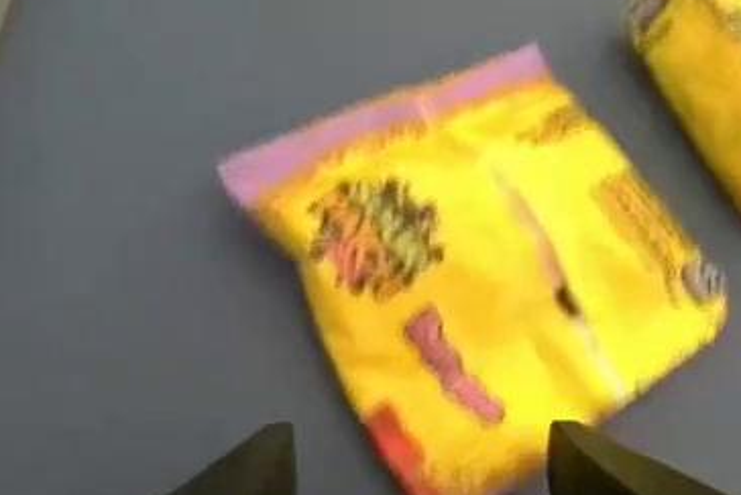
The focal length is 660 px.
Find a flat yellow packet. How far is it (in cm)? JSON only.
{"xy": [489, 273], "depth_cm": 11.9}
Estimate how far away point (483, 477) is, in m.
0.112
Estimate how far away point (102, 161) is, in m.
0.129
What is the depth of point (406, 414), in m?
0.113
